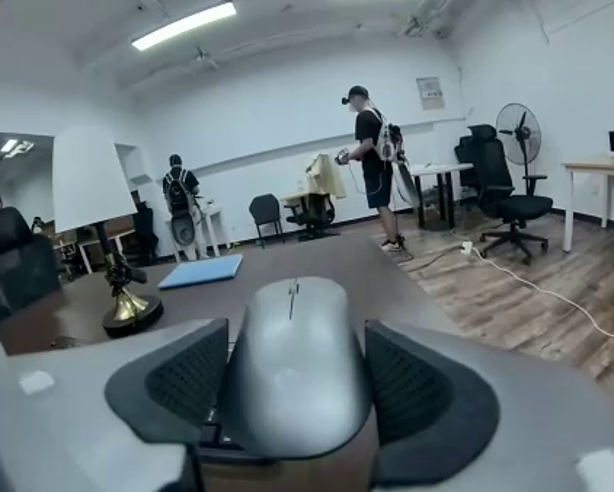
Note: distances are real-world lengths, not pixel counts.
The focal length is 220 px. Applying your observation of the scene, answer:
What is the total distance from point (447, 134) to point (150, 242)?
5.864 m

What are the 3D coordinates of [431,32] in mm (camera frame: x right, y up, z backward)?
(2413, 3822, -2647)

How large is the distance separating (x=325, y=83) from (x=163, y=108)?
2.926 meters

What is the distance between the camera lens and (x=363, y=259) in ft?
1.706

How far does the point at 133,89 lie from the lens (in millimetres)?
2587

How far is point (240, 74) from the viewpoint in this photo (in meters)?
2.902

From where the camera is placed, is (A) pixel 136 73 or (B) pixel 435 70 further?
(B) pixel 435 70

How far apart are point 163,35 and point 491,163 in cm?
367.2

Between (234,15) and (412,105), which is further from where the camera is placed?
(412,105)

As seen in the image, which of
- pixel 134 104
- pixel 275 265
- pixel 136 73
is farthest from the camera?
pixel 134 104

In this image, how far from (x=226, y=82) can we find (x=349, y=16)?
2280 mm

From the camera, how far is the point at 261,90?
3030 mm

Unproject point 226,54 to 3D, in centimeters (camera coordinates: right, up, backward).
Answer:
(-126.3, 298.9, -255.0)

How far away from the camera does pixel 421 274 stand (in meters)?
1.877

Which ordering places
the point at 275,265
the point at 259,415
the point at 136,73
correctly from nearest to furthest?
the point at 259,415, the point at 275,265, the point at 136,73

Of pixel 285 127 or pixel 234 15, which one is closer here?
pixel 234 15

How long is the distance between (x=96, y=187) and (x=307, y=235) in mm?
3310

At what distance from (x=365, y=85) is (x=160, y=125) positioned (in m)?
3.729

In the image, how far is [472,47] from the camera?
2.295m

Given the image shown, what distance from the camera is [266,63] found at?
9.354 feet

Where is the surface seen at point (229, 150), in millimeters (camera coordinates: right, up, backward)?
(-1335, 1613, -3389)

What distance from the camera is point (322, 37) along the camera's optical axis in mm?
2628

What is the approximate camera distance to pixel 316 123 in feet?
10.741
